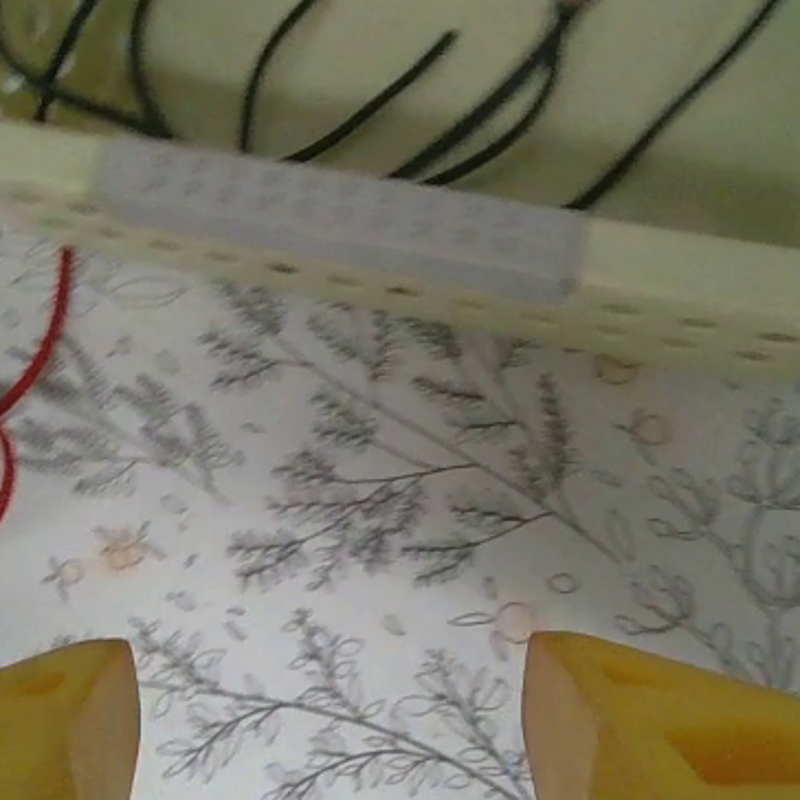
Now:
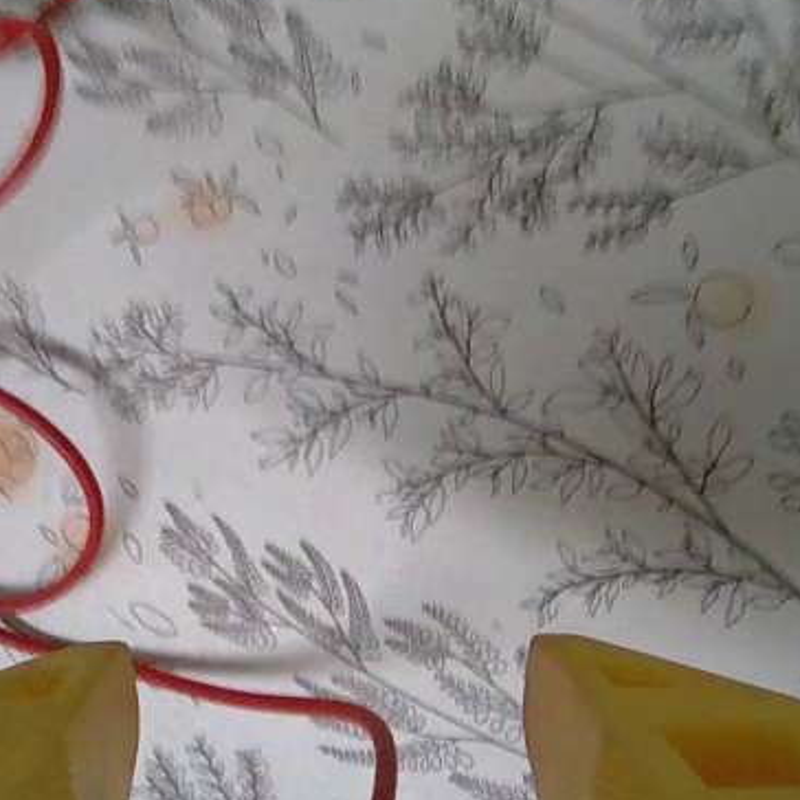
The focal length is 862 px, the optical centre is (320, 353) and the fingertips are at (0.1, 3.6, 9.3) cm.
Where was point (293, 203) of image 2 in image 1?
[191, 550]
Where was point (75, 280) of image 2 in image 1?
[9, 615]
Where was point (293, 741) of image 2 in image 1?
out of view
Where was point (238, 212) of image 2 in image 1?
[146, 557]
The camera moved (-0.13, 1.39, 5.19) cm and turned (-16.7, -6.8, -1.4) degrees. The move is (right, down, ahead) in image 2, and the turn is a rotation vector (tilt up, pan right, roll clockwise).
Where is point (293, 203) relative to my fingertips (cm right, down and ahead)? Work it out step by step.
Match in image 1: (191, 550)
Lens distortion: small
With the camera's turn undone = (191, 550) rotated by (16.7, 6.8, 1.4) degrees = (295, 293)
Shift in y = 293 - 203 = 90 px
Pixels from centre = 293 - 353 = -60 px
Depth = (focal length × move down - pixels from centre × move ahead) / shift = (862 × 1.39 - (-60) × 5.19) / 90 = (1198.18 - (-311.4)) / 90 = 1509.58 / 90 = 16.8 cm
Right of the camera = (x - centre x) × depth / focal length = (293 - 320) × 16.8 / 862 = -0.5 cm
Down from the camera = (y - centre y) × depth / focal length = (203 - 353) × 16.8 / 862 = -2.9 cm
From the fingertips = (right, down, depth) - fingertips = (-0.5, -2.9, 16.8) - (0.1, 3.6, 9.3) = (-0.6, -6.5, 7.5) cm
If I closed now, would that point be between the fingertips? no
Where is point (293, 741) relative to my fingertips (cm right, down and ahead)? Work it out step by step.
Match in image 1: out of view, so can't triangulate
Depth ≈ 16.4 cm
Right of the camera = (x - centre x) × depth / focal length = (293 - 320) × 16.4 / 862 = -0.5 cm
Down from the camera = (y - centre y) × depth / focal length = (741 - 353) × 16.4 / 862 = 7.4 cm
From the fingertips = (right, down, depth) - fingertips = (-0.5, 7.4, 16.4) - (0.1, 3.6, 9.3) = (-0.6, 3.8, 7.1) cm
If I closed now, would that point be between the fingertips? no
